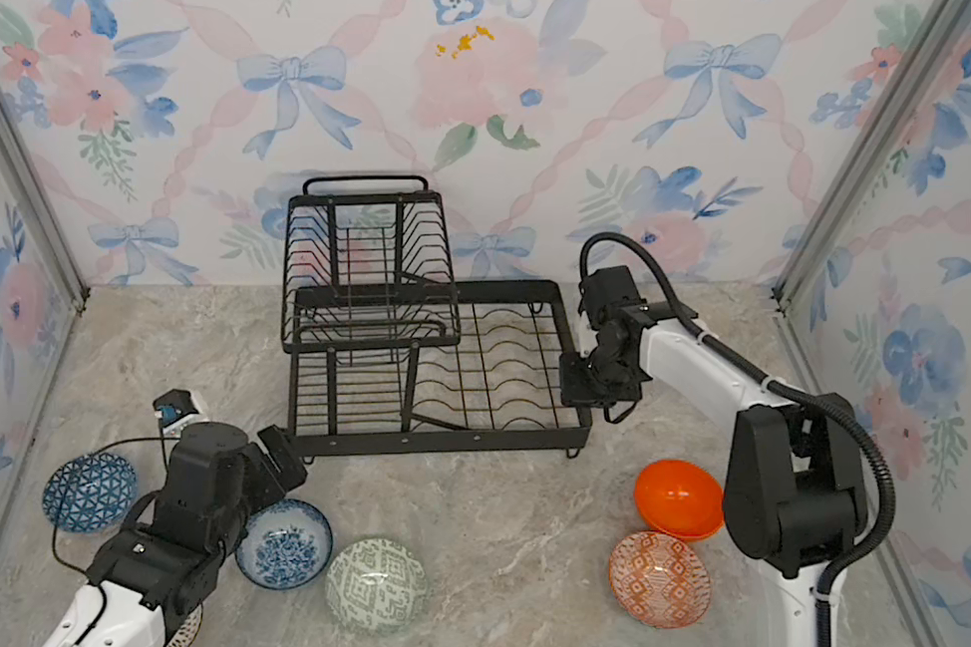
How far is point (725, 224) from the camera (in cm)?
115.3
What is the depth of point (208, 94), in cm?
99.1
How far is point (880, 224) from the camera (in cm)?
104.1
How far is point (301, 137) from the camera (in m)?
1.045
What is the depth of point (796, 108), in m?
1.013
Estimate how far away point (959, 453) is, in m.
0.895
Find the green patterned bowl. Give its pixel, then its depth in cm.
(375, 586), 90.2 cm
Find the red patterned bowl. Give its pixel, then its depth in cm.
(662, 580), 90.0 cm
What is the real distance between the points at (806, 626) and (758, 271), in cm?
77.5
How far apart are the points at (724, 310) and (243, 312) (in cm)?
77.8
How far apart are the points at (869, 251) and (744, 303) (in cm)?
19.3
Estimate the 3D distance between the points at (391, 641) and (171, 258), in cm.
70.2
